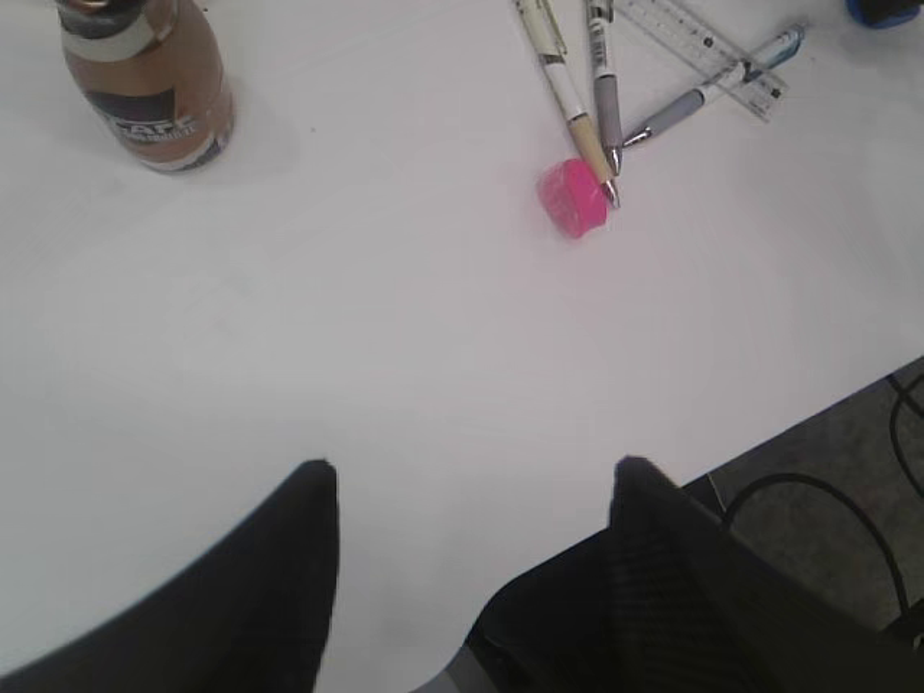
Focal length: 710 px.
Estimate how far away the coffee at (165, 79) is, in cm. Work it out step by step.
True span ~ 5.5 cm
Opposite edges: (81, 91), (224, 72)
Span in the image = sqrt((224 - 81)**2 + (91 - 72)**2) = 144 px
Distance from the camera = focal length * true span / span in the image = 710 * 5.5 / 144 = 27.1 cm
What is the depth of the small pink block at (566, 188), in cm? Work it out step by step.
True span ~ 3.9 cm
Opposite edges: (553, 166), (591, 229)
Span in the image = sqrt((591 - 553)**2 + (229 - 166)**2) = 74 px
Distance from the camera = focal length * true span / span in the image = 710 * 3.9 / 74 = 37.4 cm
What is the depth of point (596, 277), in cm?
39.4
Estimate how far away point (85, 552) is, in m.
0.330
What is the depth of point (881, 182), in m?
0.435
